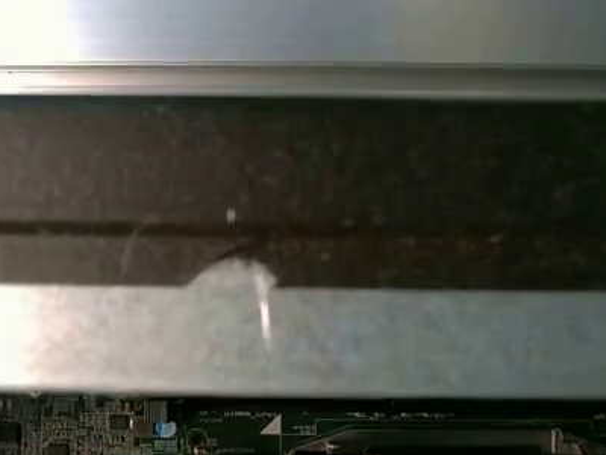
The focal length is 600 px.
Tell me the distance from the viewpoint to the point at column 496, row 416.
Approximately 18.5 cm.
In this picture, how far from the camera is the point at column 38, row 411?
Approximately 18.2 cm.
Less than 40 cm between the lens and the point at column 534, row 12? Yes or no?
Yes.
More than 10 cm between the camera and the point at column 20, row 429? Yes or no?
Yes.
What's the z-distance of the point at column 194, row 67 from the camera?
Approximately 20.8 cm.
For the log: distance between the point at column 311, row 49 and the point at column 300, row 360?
Approximately 18.5 cm.
